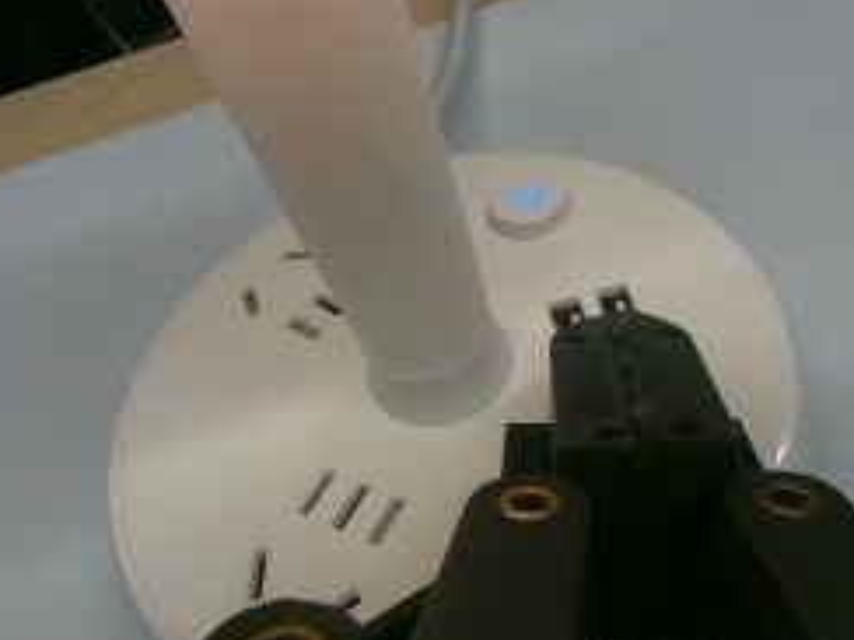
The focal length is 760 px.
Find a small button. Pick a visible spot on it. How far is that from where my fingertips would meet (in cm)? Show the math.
Where the fingertips would meet: at (607, 407), depth: about 11.4 cm
Small button: at (530, 201), depth: about 14.6 cm
Ahead = object depth - fingertip depth = 14.6 - 11.4 = 3.2 cm
Right of the fingertips: about -1.2 cm
Down from the fingertips: about -3.7 cm
Distance = sqrt(ahead^2 + right^2 + down^2) = sqrt(3.2^2 + (-1.2)^2 + (-3.7)^2) = 5.0 cm
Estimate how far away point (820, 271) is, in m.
0.168
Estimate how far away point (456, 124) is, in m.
0.220
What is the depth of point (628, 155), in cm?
20.0
